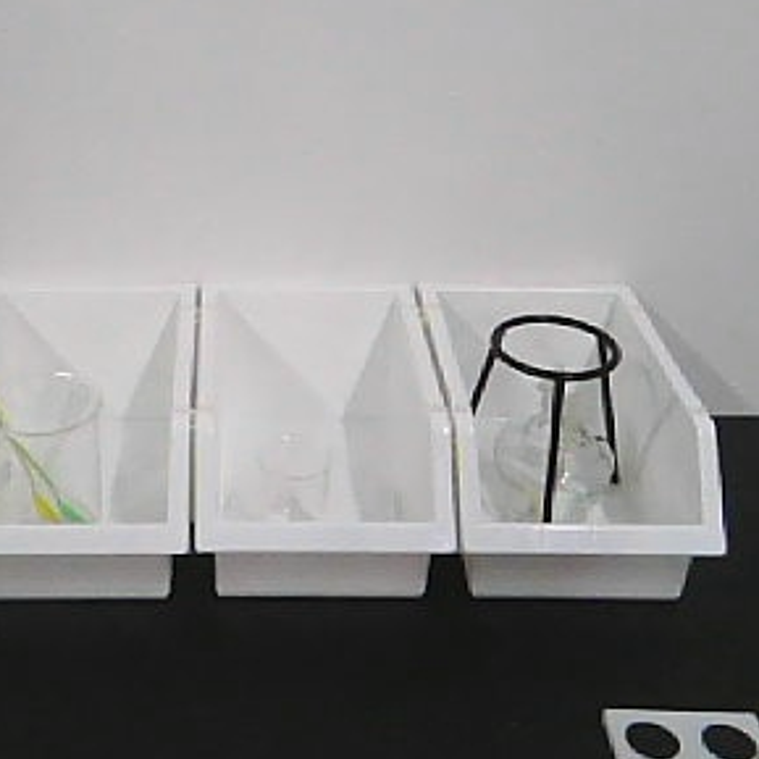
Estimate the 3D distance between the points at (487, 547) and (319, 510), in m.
0.142
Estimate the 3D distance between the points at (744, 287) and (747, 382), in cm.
8.2
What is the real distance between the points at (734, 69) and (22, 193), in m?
0.501
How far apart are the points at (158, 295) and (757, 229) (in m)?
0.438
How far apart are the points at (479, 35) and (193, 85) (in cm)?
19.6
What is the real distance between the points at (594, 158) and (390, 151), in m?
0.144
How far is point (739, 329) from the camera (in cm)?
96.9
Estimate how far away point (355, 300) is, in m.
0.939
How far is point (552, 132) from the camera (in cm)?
89.3
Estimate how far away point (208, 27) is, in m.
0.870
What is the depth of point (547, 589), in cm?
79.4
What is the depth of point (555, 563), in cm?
77.7
